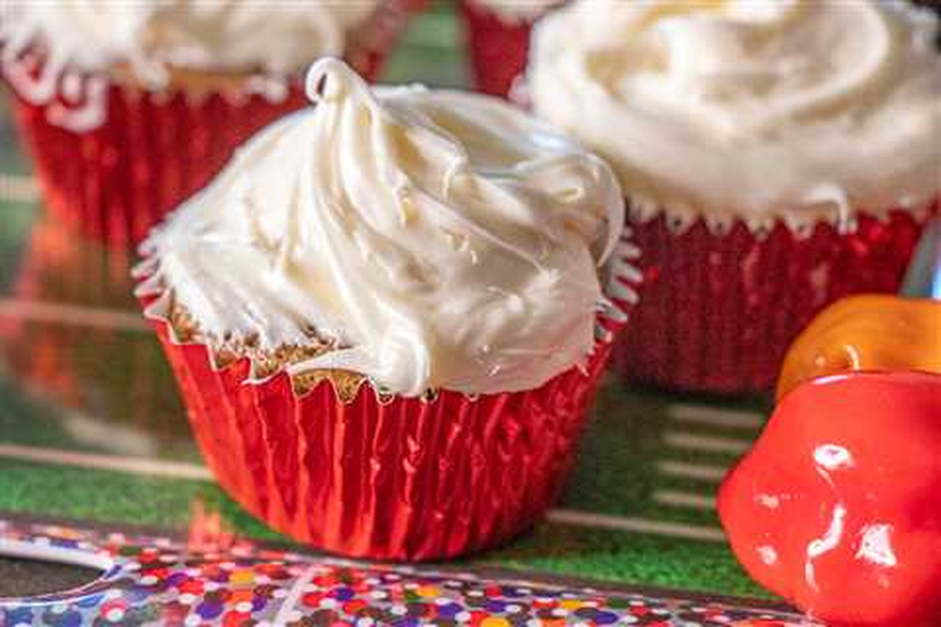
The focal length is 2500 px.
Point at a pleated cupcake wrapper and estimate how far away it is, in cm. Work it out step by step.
Location: (389, 447)
Opposite edges: (204, 451), (573, 447)
Span in pixels = sqrt((573 - 204)**2 + (451 - 447)**2) = 369 px
Real span ~ 5.2 cm
Depth = focal length * real span / span in pixels = 2500 * 5.2 / 369 = 35.2 cm
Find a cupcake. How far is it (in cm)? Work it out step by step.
Location: (395, 314)
Opposite edges: (281, 530), (500, 102)
Span in pixels = sqrt((500 - 281)**2 + (530 - 102)**2) = 481 px
Real span ~ 6.7 cm
Depth = focal length * real span / span in pixels = 2500 * 6.7 / 481 = 34.8 cm
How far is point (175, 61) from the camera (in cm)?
42.4
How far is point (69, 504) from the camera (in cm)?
37.0
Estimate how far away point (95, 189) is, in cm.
45.4
